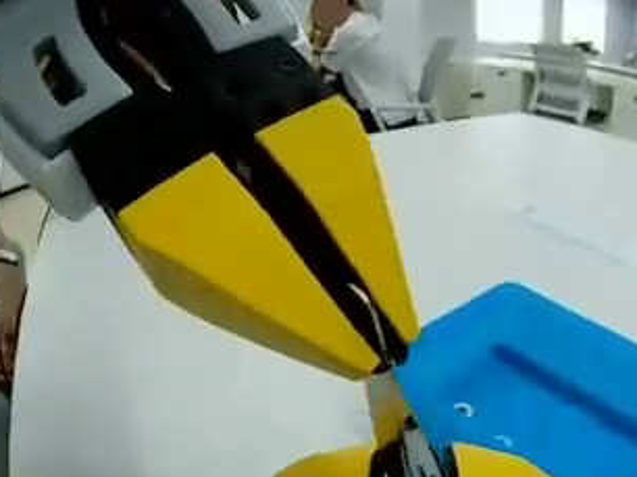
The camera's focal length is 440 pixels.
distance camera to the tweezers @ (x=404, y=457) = 0.087 m
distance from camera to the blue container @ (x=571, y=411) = 0.228 m
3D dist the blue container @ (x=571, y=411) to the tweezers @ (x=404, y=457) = 0.206 m
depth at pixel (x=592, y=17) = 4.336 m
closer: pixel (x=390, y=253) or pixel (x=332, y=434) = pixel (x=390, y=253)
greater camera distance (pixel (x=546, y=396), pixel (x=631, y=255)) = pixel (x=631, y=255)
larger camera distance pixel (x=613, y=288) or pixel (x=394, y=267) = pixel (x=613, y=288)
